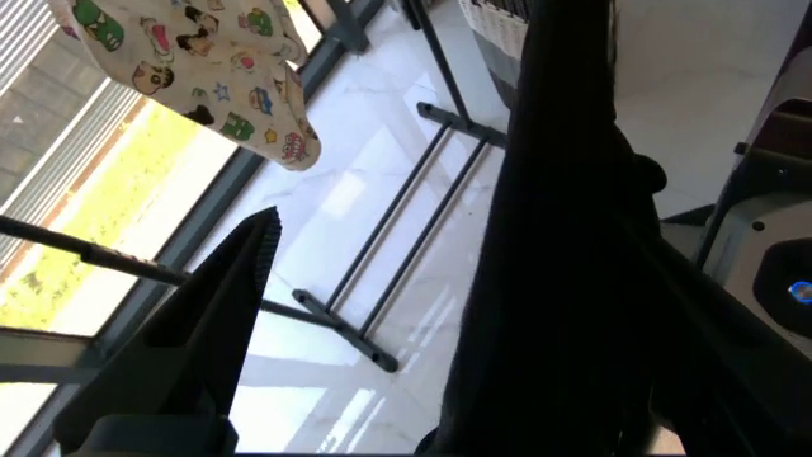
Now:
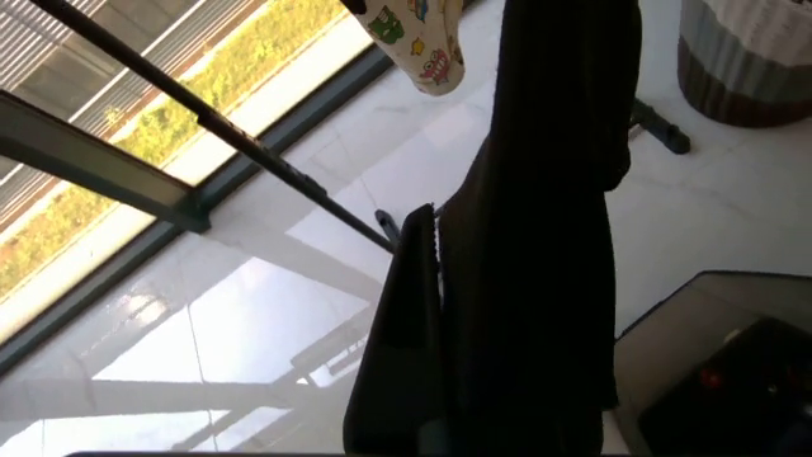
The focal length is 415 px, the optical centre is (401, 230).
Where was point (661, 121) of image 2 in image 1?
[506, 136]
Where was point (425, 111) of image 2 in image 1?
[313, 188]
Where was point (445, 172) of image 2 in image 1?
[348, 235]
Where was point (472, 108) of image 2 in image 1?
[357, 172]
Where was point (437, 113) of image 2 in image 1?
[327, 187]
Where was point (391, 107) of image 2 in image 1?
[278, 193]
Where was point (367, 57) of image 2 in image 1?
[241, 156]
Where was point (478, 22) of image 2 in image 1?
[333, 99]
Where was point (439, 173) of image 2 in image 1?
[342, 238]
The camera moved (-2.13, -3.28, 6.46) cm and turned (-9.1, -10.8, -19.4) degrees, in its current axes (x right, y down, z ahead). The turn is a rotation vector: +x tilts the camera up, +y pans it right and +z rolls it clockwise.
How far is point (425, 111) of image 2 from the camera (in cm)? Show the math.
Match in image 1: (313, 188)
Lens distortion: small
With the camera's turn undone = (313, 188) rotated by (9.1, 10.8, 19.4) degrees = (420, 108)
Shift in x = 420 - 425 = -5 px, too small to triangulate
Estimated depth ~ 143.8 cm
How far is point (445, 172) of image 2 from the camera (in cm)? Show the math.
Match in image 1: (348, 235)
Lens distortion: small
With the camera's turn undone = (348, 235) rotated by (9.1, 10.8, 19.4) degrees = (438, 165)
Shift in x = 438 - 445 = -7 px, too small to triangulate
Estimated depth ~ 133.7 cm
